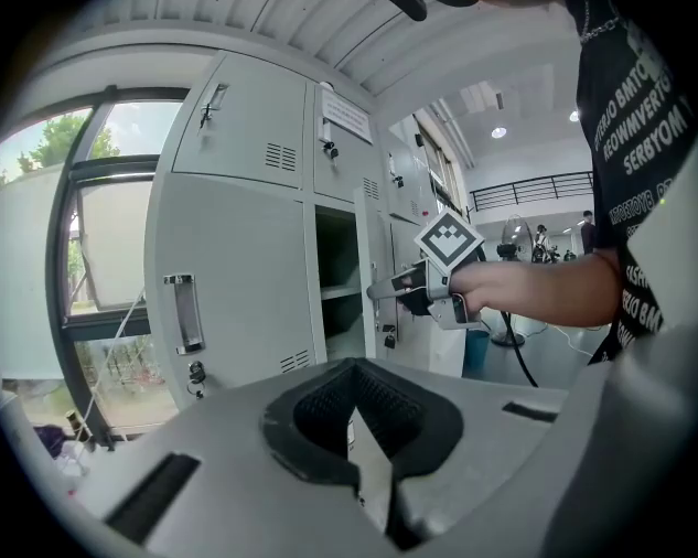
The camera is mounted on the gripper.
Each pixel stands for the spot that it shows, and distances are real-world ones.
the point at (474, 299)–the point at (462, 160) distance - 710.6 cm
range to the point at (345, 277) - 71.1 cm
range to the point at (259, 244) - 26.6 cm
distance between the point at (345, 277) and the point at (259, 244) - 46.9 cm
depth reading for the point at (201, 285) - 19.1 cm
